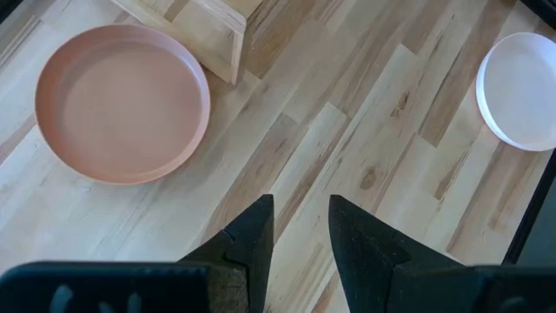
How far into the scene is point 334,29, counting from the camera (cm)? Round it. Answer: 40 centimetres.
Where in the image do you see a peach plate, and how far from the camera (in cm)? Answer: 122,103, 33 centimetres
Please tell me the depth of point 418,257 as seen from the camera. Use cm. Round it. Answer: 6 centimetres.
